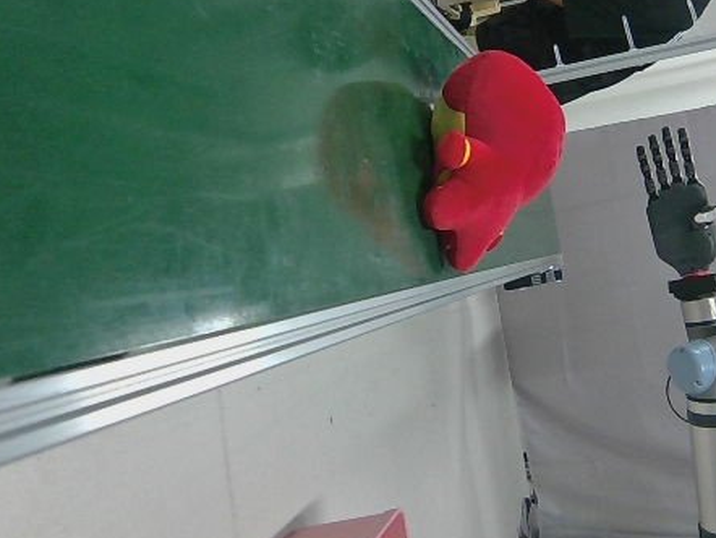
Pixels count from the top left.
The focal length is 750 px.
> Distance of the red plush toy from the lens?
From the look of it, the red plush toy is 631 millimetres from the camera.
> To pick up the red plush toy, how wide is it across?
The span of the red plush toy from edge to edge is 112 millimetres.
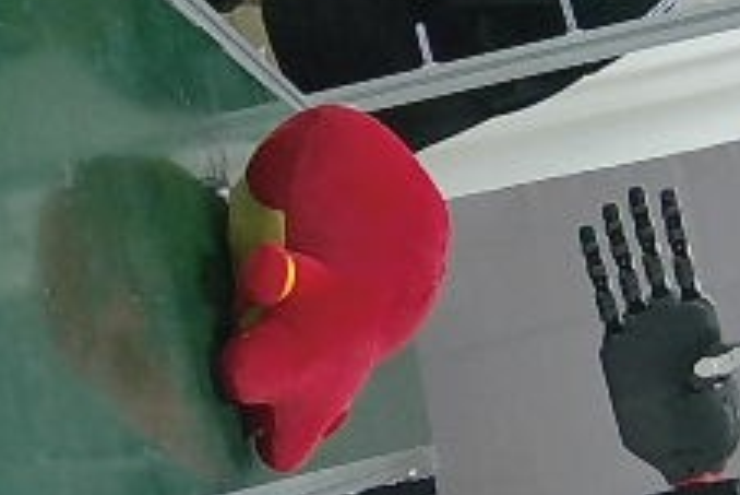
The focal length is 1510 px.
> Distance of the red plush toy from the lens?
From the look of it, the red plush toy is 773 millimetres from the camera.
